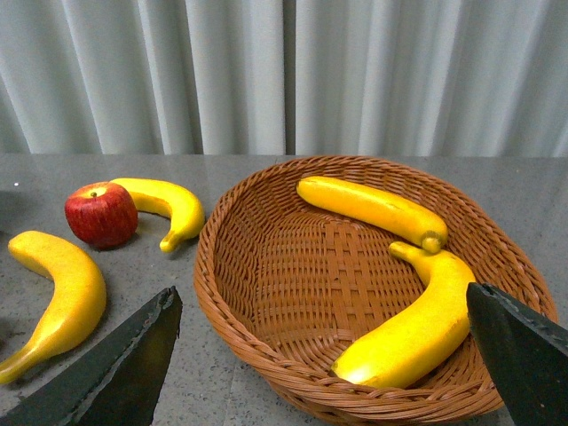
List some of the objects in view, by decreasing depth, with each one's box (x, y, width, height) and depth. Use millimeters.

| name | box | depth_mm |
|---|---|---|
| gray curtain | [0, 0, 568, 156] | 587 |
| yellow banana | [112, 178, 93, 74] | 421 |
| red apple | [65, 182, 73, 67] | 367 |
| yellow banana | [296, 176, 151, 77] | 347 |
| brown wicker basket | [194, 156, 363, 269] | 327 |
| yellow banana | [0, 231, 106, 152] | 285 |
| yellow banana | [331, 241, 144, 148] | 227 |

